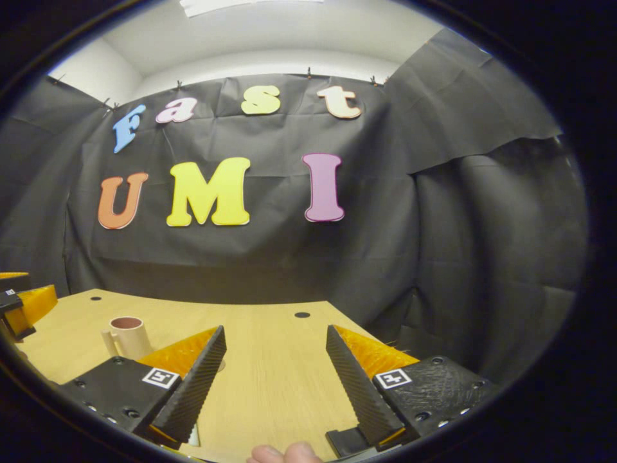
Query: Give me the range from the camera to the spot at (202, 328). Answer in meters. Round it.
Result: 0.45
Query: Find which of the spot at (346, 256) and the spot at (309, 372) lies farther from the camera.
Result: spot at (346, 256)
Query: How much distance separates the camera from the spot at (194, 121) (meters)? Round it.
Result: 0.76
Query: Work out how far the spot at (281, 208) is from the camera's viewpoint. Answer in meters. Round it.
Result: 0.74
